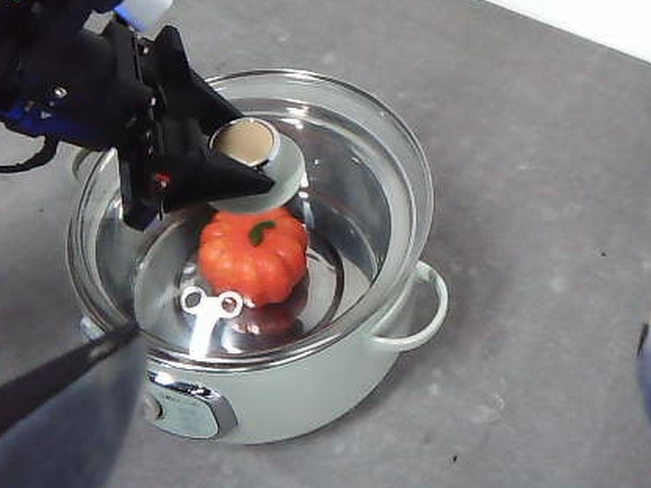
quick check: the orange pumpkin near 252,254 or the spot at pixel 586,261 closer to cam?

orange pumpkin near 252,254

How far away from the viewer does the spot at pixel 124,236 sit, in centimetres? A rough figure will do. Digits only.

55

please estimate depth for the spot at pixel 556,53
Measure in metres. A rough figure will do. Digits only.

0.79

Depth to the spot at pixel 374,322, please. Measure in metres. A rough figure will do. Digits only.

0.45

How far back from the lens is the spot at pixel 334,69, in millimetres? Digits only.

777

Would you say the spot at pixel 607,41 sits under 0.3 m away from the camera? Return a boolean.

false

